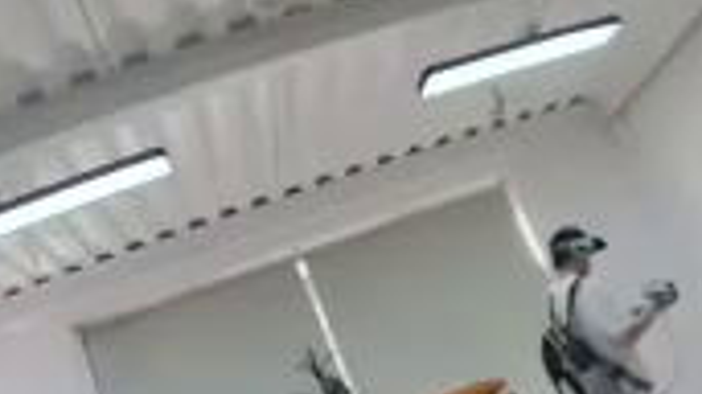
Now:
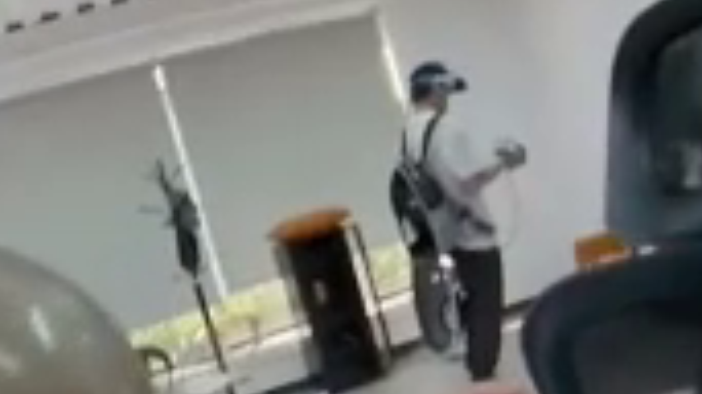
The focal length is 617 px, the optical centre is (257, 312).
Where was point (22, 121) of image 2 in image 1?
[176, 321]
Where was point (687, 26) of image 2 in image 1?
out of view
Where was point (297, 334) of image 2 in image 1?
out of view
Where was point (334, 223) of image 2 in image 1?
out of view
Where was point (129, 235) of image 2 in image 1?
out of view
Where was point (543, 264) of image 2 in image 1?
out of view
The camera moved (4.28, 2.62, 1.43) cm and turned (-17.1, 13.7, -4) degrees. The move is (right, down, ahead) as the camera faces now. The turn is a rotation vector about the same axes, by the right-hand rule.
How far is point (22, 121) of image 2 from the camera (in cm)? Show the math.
Match in image 1: (176, 321)
Lens distortion: too large to triangulate
Depth by eye ≈ 386.4 cm
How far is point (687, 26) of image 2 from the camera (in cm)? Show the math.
Match in image 1: out of view, so can't triangulate
Depth by eye ≈ 38.2 cm
